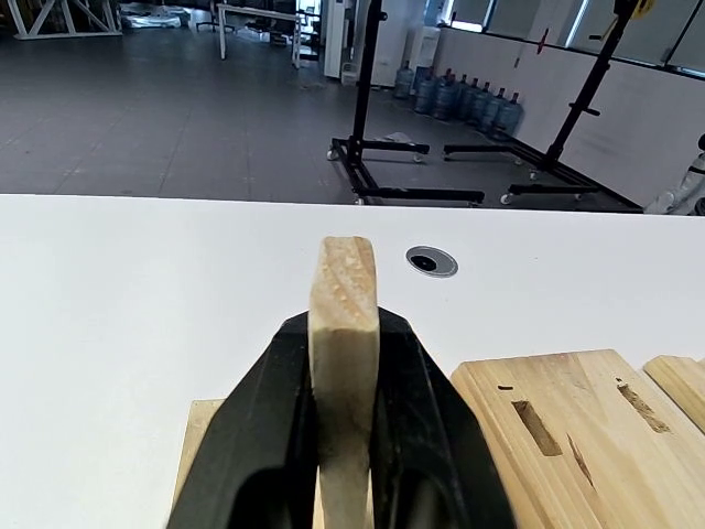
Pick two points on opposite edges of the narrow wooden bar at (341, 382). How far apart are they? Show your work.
Real size ≈ 1.3 cm
Endpoints: (306, 382), (375, 383)
Size in the image = √((375 − 306)² + (383 − 382)²) = 69 px
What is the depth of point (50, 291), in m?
0.27
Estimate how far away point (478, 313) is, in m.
0.32
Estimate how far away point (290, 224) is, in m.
0.40
